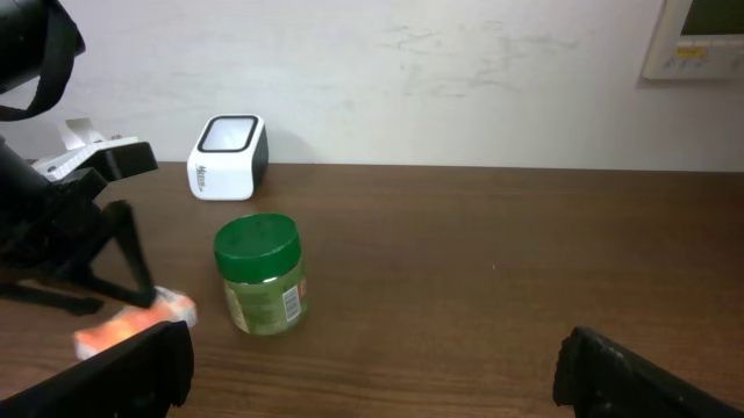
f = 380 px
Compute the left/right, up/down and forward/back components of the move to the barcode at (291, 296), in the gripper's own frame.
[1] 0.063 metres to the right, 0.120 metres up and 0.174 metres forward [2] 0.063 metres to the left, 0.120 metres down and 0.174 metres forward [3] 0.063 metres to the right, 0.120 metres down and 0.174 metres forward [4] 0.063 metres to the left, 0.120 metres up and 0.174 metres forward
[2]
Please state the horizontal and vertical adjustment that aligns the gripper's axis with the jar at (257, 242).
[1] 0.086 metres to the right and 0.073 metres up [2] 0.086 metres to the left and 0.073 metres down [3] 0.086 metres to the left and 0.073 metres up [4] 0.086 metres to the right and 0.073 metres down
[2]
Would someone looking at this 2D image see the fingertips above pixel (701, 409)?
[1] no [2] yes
[2]
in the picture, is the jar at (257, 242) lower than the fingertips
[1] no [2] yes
[1]
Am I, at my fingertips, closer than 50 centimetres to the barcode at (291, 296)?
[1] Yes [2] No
[1]
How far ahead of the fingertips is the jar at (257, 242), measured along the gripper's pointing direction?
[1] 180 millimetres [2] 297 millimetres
[1]
